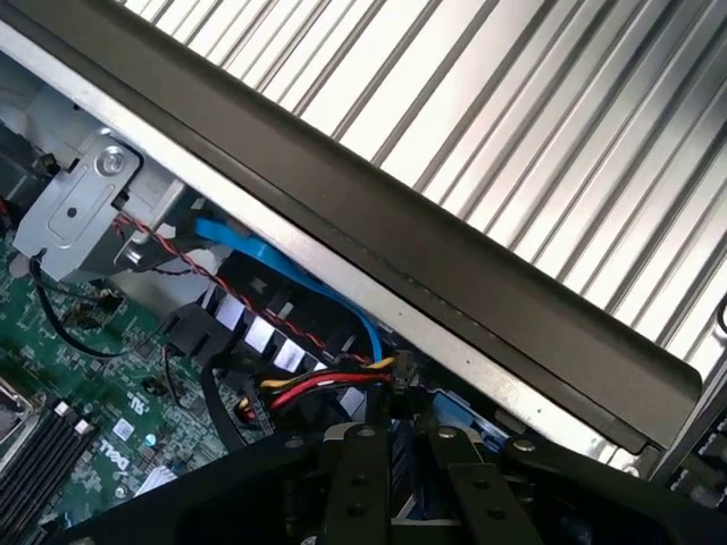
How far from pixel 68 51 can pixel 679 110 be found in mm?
396

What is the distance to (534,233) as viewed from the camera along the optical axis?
1.095 ft

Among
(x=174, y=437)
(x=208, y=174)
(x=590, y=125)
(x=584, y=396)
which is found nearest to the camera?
(x=584, y=396)

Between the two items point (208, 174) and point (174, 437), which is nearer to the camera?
point (208, 174)

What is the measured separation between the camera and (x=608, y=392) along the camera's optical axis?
146 millimetres

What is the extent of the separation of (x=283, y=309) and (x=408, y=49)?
0.259 meters

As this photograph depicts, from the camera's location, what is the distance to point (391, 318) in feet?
0.525

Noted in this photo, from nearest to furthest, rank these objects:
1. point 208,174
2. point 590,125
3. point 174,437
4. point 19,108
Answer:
point 208,174 < point 19,108 < point 174,437 < point 590,125

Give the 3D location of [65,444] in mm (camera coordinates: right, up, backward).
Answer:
(-219, -123, -324)

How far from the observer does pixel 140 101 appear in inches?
7.31

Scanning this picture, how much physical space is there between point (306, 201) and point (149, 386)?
0.742ft

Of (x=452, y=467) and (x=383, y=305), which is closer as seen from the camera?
(x=452, y=467)

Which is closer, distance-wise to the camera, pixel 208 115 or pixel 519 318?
pixel 519 318

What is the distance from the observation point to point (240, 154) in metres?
0.175

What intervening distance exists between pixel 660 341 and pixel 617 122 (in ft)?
0.548

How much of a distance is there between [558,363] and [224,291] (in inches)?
6.72

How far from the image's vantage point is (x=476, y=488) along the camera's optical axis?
0.084 meters

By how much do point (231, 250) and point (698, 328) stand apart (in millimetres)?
318

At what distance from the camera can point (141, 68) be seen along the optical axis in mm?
187

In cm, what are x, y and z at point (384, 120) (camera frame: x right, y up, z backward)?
(1.7, 12.6, -36.0)

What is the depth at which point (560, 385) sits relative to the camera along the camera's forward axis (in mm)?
150

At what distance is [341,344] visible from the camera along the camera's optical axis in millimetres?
222

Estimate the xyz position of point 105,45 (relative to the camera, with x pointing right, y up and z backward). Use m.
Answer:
(-0.112, 0.100, -0.191)
